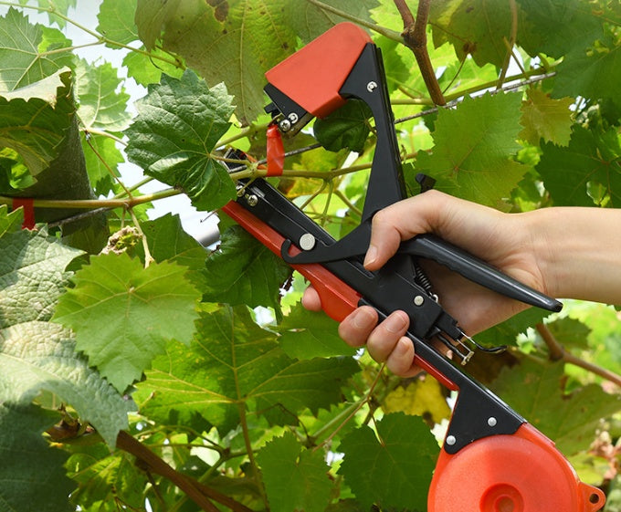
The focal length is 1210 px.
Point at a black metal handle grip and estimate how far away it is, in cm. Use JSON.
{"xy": [476, 269], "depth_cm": 74.1}
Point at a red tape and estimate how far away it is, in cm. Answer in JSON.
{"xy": [275, 151], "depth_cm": 79.6}
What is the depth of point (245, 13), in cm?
87.9
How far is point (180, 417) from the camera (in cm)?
92.1
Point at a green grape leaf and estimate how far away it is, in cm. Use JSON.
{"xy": [237, 376], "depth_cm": 89.0}
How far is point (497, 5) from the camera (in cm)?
90.2
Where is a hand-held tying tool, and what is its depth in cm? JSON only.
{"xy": [343, 286], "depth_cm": 78.2}
